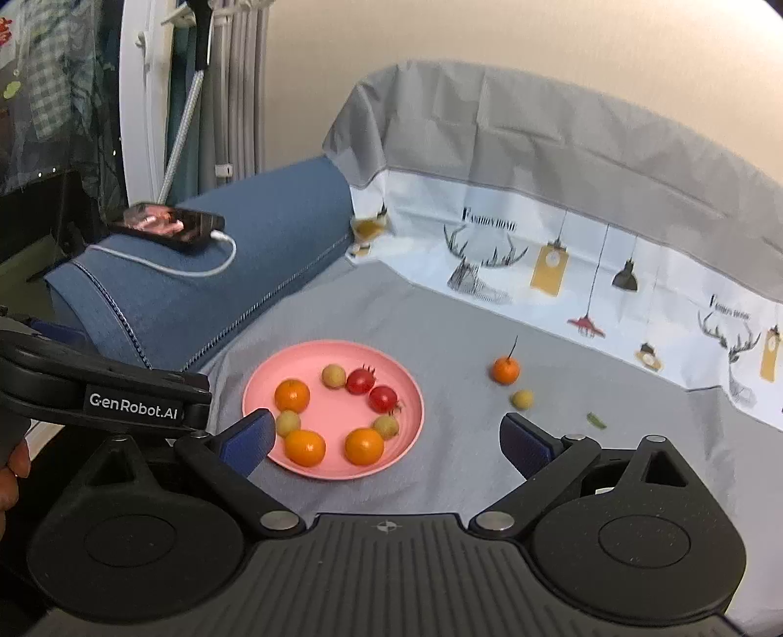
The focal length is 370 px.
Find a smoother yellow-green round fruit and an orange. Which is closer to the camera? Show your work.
Smoother yellow-green round fruit: pixel (520, 399), depth ≈ 44.9 cm
Orange: pixel (362, 443), depth ≈ 34.7 cm
Compare the depths: 34.7 < 44.9
Closer: orange
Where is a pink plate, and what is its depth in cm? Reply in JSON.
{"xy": [333, 412], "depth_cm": 40.9}
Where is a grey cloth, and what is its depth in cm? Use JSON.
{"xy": [447, 341], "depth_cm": 54.9}
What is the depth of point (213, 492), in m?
0.065
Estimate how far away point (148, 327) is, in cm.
31.9
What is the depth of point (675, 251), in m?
0.592
